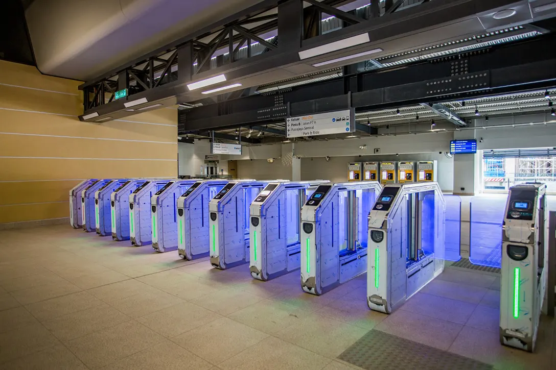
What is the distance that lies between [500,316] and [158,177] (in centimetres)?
1021

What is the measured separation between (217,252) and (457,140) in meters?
13.0

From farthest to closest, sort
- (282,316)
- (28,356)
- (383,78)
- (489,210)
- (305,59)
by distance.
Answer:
(489,210) > (383,78) > (305,59) > (282,316) > (28,356)

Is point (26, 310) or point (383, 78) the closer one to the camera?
point (26, 310)

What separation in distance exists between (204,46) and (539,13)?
4.65 m

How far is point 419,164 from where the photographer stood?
15.9 meters

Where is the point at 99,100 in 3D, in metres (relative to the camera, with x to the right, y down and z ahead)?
(-4.78, -2.26, 8.88)

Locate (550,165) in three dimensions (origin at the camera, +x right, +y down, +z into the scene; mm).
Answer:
(14404, -1028, 17516)

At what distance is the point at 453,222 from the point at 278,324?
7745mm

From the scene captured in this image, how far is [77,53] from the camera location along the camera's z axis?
686cm

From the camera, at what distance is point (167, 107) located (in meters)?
11.4

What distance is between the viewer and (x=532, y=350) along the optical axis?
2.67 meters

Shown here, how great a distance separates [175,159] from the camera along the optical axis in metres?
11.7

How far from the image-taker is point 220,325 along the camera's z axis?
3.18 metres

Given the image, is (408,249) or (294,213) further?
(294,213)

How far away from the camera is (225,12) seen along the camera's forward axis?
4.93m

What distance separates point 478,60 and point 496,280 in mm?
3283

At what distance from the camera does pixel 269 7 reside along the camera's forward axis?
4.35 m

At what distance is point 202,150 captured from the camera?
67.9 ft

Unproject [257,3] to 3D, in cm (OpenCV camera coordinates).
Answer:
(-27, -244, 445)

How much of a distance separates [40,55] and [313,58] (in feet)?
24.8

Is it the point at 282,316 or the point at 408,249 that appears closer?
the point at 282,316

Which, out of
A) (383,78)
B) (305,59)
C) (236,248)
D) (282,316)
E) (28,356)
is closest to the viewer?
(28,356)
